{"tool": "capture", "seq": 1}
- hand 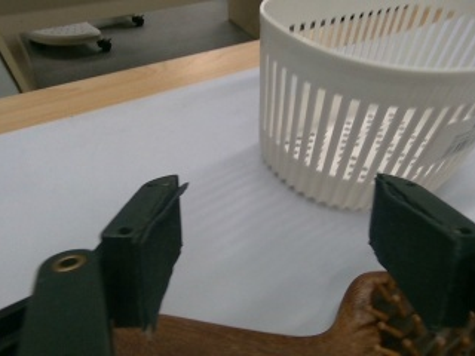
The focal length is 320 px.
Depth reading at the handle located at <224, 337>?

around 13.8 centimetres

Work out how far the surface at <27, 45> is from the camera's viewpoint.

around 166.7 centimetres

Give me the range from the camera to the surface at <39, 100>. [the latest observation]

around 32.3 centimetres

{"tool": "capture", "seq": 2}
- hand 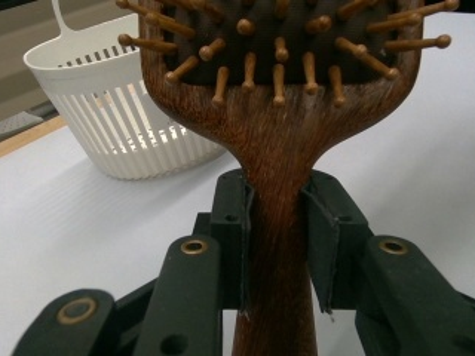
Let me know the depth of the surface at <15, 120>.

around 166.1 centimetres

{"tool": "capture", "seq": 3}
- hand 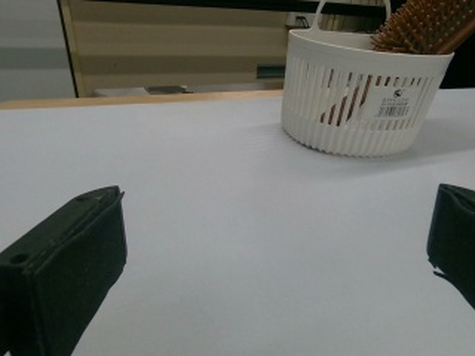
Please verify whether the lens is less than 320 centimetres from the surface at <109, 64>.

yes

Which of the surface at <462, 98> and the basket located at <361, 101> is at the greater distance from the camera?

the surface at <462, 98>

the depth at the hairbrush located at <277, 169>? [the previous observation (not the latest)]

around 8.9 centimetres

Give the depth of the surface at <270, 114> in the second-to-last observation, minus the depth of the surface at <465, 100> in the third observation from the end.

-5.5 centimetres

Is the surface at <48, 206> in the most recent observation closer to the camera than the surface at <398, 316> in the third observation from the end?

no

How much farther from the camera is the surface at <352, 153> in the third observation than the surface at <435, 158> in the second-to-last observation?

8.6 centimetres

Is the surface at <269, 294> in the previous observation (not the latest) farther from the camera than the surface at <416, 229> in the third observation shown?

no

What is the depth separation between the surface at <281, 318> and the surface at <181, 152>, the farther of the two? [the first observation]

around 8.4 centimetres

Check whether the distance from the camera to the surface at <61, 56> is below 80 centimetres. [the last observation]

no

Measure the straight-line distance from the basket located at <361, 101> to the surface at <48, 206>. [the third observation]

around 26.1 centimetres

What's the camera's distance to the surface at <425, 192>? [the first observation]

around 8.9 centimetres

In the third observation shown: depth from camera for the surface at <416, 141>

around 36.6 centimetres

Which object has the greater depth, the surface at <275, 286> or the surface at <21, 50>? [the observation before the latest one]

the surface at <21, 50>

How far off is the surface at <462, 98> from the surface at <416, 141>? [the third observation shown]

around 26.9 centimetres

